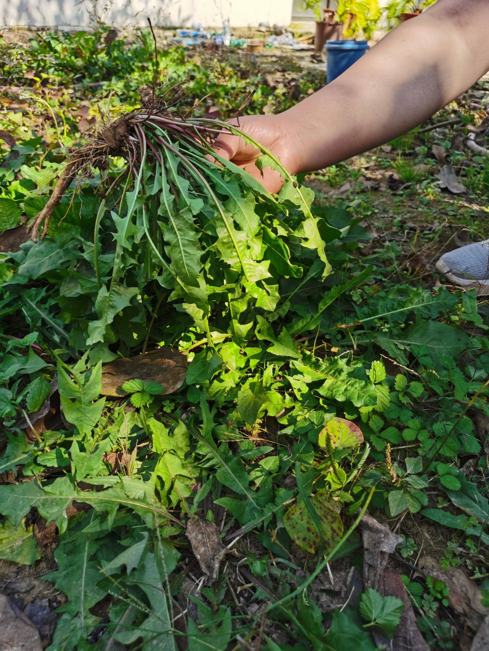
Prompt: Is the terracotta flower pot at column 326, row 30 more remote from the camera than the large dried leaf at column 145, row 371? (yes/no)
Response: yes

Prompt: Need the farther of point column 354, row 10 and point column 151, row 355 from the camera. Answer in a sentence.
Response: From the camera's viewpoint, the farther of point column 354, row 10 and point column 151, row 355 is point column 354, row 10.

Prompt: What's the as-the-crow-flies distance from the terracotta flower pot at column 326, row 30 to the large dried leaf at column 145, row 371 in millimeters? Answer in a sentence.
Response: The estimated distance from the large dried leaf at column 145, row 371 to the terracotta flower pot at column 326, row 30 is 3119 mm.

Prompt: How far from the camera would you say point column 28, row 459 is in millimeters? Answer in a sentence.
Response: Point column 28, row 459 sits 921 mm from the camera.

